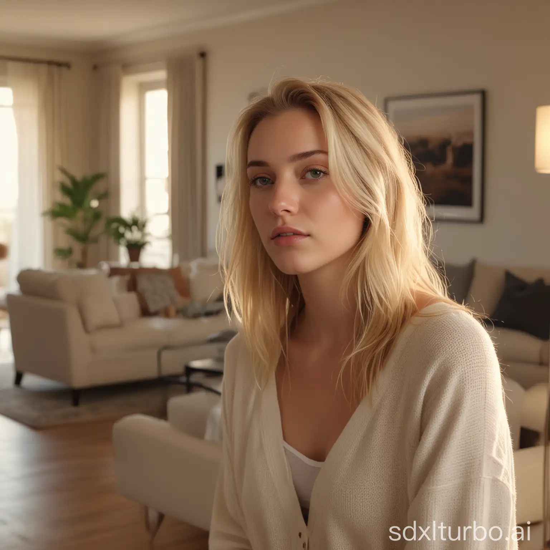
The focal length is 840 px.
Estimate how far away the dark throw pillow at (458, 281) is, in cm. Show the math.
Edge pixels: (459, 265), (460, 304)
Physical size ≈ 28.2 cm
Size in the image = sqrt((460 - 459)^2 + (304 - 265)^2) = 39 px
Distance from the camera = focal length * physical size / size in the image = 840 * 28.2 / 39 = 607.4 cm
